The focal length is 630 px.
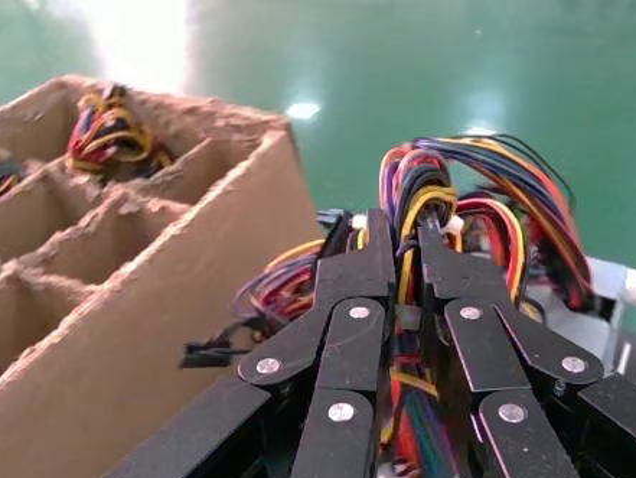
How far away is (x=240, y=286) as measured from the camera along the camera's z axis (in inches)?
17.66

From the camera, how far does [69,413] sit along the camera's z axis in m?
0.349

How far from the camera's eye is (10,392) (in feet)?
1.056

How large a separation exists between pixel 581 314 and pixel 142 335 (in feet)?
0.845

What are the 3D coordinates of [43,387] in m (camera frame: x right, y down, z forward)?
(-0.141, 0.077, 0.336)

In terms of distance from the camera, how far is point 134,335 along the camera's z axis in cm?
38.0

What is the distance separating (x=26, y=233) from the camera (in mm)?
503

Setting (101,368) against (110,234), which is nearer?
(101,368)

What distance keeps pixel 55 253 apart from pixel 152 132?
0.157 m

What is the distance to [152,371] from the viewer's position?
39.4cm

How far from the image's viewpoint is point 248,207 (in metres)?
0.448

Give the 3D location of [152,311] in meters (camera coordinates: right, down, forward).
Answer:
(-0.099, 0.043, 0.388)

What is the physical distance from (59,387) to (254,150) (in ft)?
0.768

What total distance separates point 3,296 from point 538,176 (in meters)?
0.333

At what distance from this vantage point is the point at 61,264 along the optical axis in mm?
443

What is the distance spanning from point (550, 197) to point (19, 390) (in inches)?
11.42

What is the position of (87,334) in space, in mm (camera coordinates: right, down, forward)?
(-126, 52, 355)

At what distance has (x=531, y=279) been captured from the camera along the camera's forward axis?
1.186 ft

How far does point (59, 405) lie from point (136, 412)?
55 millimetres

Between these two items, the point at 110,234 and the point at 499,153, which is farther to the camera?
the point at 110,234

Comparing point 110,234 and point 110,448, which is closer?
point 110,448
